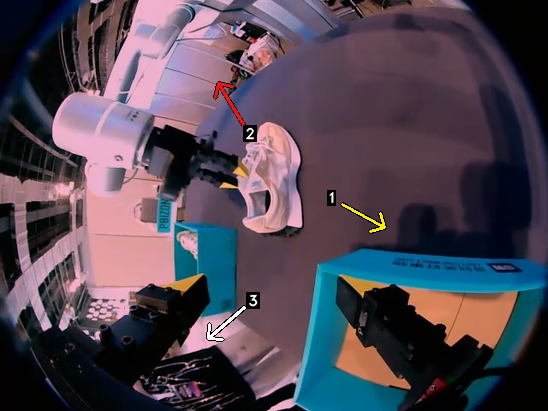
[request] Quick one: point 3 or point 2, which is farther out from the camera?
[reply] point 3
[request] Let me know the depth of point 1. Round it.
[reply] 0.26 metres
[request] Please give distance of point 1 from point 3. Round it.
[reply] 3.81 metres
